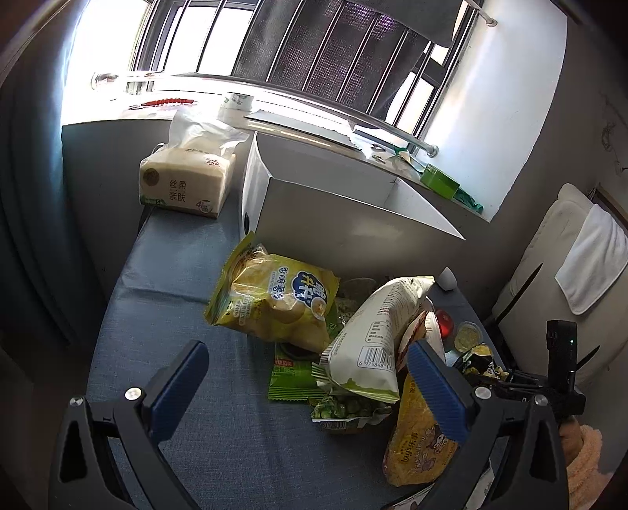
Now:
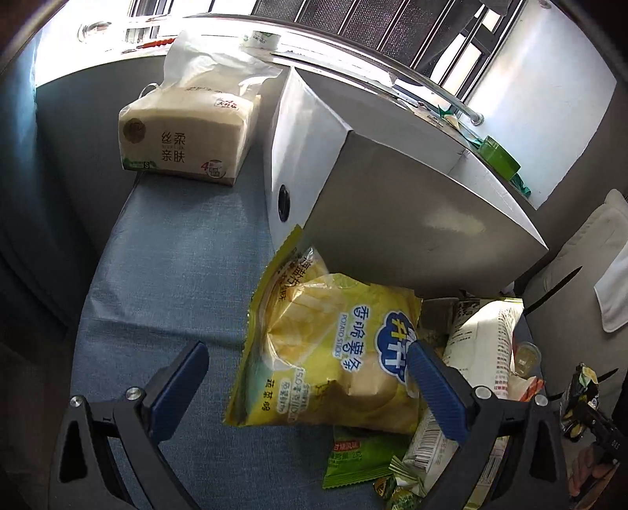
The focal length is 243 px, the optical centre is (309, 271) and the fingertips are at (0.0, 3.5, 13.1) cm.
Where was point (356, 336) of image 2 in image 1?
[280, 282]
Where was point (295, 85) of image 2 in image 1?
[254, 148]
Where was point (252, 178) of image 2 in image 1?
[230, 212]
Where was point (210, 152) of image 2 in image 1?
[202, 194]
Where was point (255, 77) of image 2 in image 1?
[230, 142]
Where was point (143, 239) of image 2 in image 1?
[157, 248]
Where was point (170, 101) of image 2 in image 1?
[175, 159]
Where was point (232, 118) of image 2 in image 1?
[216, 172]
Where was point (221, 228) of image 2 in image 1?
[209, 243]
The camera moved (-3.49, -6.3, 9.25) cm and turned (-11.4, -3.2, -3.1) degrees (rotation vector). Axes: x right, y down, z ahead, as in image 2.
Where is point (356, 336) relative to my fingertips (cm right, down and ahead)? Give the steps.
In image 1: (280, 282)
Lens distortion: small
Without the rotation = (280, 282) rotated by (11.4, 3.2, 3.1) degrees = (294, 232)
Shift in y = 232 - 336 = -104 px
Pixels from centre = 232 - 271 = -39 px
Depth = (focal length * move down - pixels from centre * move ahead) / shift = (243 * (-6.3) - (-39) * 9.25) / (-104) = (-1530.9 - (-360.75)) / (-104) = -1170.15 / (-104) = 11.3 cm
Right of the camera ≈ 2.3 cm
Down from the camera ≈ 3.1 cm
From the fingertips = (right, down, depth) - fingertips = (2.3, 3.1, 11.3) - (0.0, 3.5, 13.1) = (2.3, -0.4, -1.8) cm
Between the fingers? maybe
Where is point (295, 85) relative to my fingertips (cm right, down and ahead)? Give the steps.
In image 1: (254, 148)
Lens distortion: too large to triangulate
Depth ≈ 14.7 cm
Right of the camera ≈ -1.0 cm
Down from the camera ≈ -14.5 cm
From the fingertips = (right, down, depth) - fingertips = (-1.0, -14.5, 14.7) - (0.0, 3.5, 13.1) = (-1.0, -18.0, 1.6) cm
Between the fingers? no
